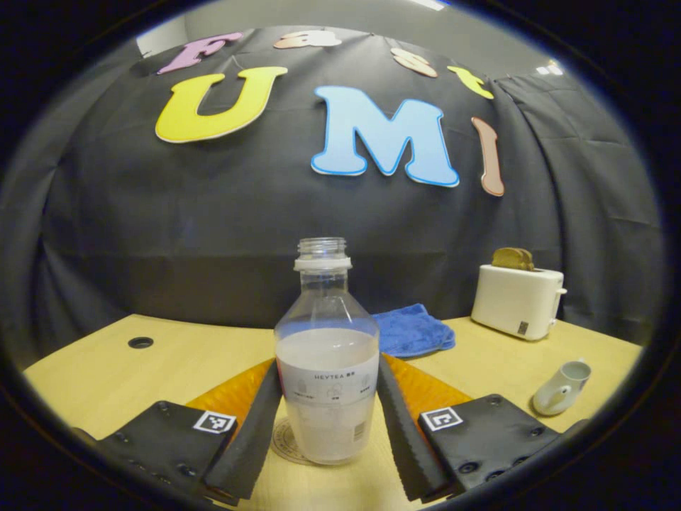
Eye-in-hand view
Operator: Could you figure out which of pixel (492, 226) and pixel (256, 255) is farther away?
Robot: pixel (492, 226)
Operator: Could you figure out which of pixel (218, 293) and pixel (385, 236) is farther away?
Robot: pixel (385, 236)
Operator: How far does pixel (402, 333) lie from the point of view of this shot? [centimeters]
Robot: 35.5
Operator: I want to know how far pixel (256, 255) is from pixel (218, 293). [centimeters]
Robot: 11.2
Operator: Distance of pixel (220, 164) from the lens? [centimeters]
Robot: 35.3
